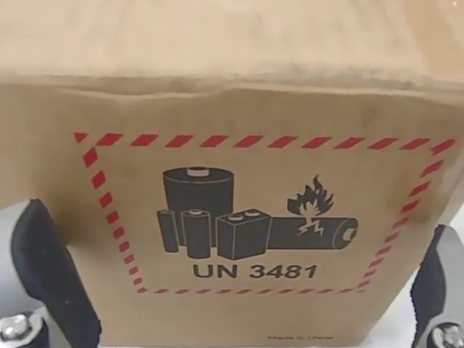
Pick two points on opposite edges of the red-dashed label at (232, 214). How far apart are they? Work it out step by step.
True span ≈ 9.5 cm
Opposite edges: (103, 213), (411, 217)
Span in the image = √((411 - 103)² + (217 - 213)²) = 308 px
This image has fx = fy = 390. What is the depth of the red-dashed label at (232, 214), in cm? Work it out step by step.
Distance from the camera = focal length · true span / span in the image = 390 · 9.5 / 308 = 12.0 cm
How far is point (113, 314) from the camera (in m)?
0.17
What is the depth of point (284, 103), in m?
0.09
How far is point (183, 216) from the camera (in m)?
0.12
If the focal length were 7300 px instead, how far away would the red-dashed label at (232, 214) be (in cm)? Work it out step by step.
Distance from the camera = focal length · true span / span in the image = 7300 · 9.5 / 308 = 225.2 cm
